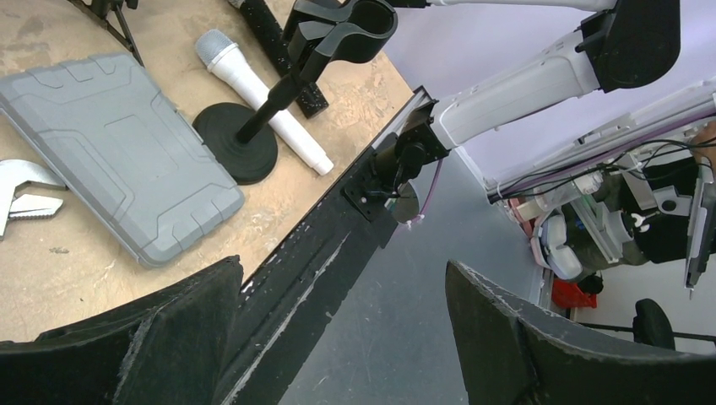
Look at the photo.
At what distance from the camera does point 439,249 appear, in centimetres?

65.8 centimetres

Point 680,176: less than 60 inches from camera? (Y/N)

Y

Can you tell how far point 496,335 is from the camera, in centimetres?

9.3 centimetres

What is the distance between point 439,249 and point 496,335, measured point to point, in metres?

0.575 metres

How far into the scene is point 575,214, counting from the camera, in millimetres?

1285 millimetres

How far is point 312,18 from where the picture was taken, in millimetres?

283 millimetres

